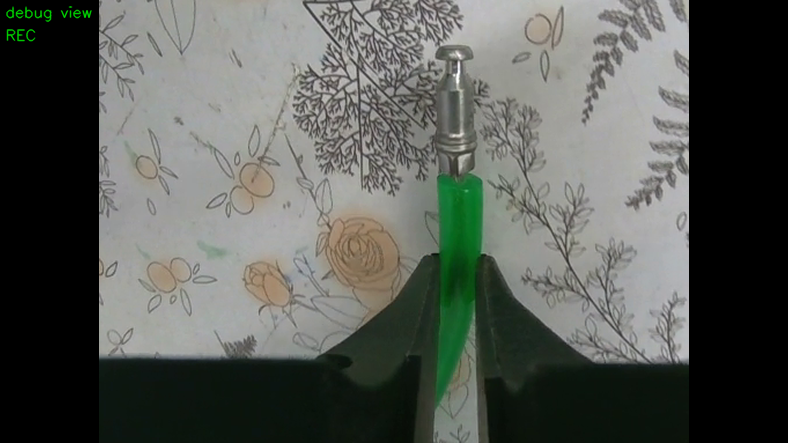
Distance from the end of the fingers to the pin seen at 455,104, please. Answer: ~4.7 cm.
